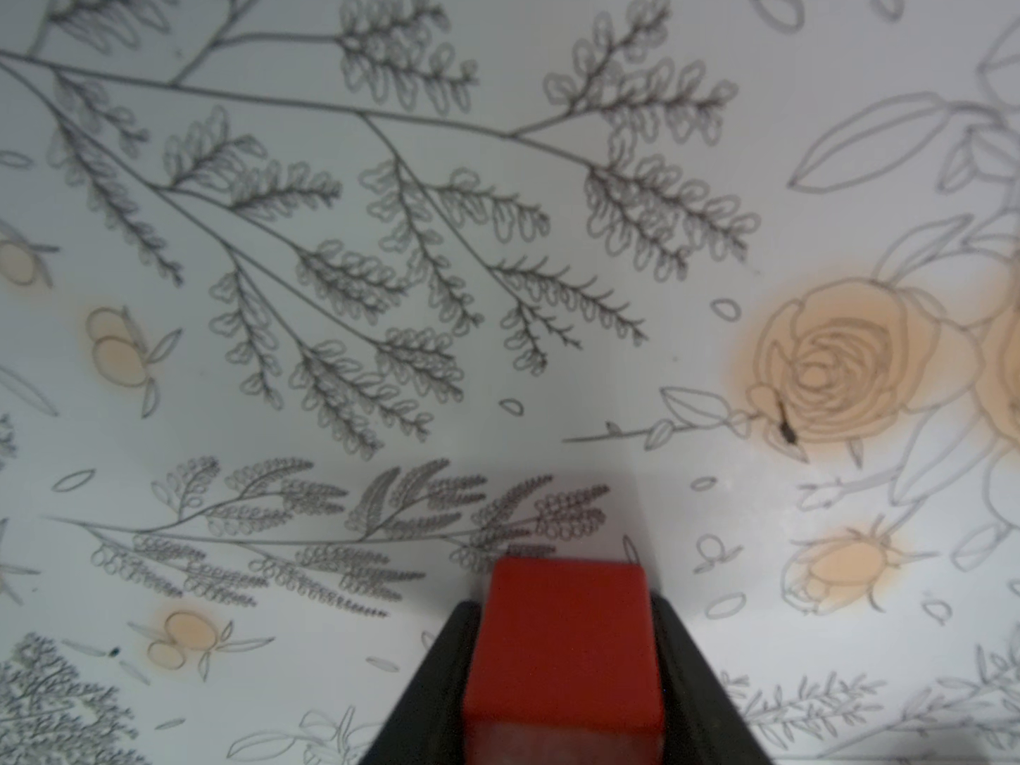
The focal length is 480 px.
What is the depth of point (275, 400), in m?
0.084
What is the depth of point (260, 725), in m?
0.115
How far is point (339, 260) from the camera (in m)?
0.074
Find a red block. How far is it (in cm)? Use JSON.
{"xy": [564, 712], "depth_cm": 6.9}
